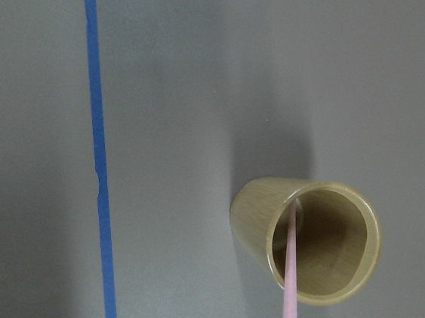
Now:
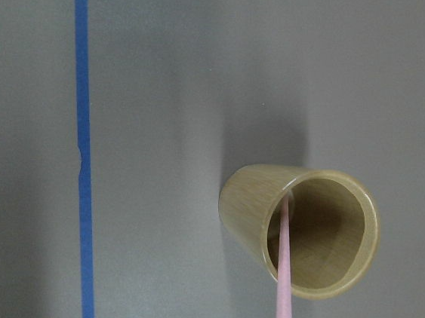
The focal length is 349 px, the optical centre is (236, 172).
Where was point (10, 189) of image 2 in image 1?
[36, 214]
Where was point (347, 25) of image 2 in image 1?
[344, 39]
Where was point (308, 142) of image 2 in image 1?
[313, 153]
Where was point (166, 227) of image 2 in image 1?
[181, 242]
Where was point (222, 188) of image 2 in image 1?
[232, 202]
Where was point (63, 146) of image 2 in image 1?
[82, 171]
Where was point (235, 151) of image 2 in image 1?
[243, 166]
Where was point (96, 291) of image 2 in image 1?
[118, 306]
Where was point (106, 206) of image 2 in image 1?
[124, 225]
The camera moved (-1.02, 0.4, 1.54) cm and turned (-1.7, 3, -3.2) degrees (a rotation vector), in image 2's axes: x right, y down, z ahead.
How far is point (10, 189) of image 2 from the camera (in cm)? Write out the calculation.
Same point in image 1: (36, 214)
Lens distortion: small
With the camera's turn undone = (36, 214) rotated by (1.7, -3, 3.2) degrees = (10, 193)
Parallax in y = 193 - 189 = 4 px, too small to triangulate
Estimated depth ≈ 28.7 cm
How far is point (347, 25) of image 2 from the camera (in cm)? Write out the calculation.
Same point in image 1: (344, 39)
Lens distortion: small
With the camera's turn undone = (344, 39) rotated by (1.7, -3, 3.2) degrees = (333, 35)
Parallax in x = 333 - 347 = -14 px
Pixels from centre = 333 - 236 = 97 px
Depth = (focal length × move right - pixels from centre × move ahead) / parallax = (349 × (-1.02) - 97 × 1.54) / (-14) = (-355.98 - 149.38) / (-14) = -505.36 / (-14) = 36.1 cm
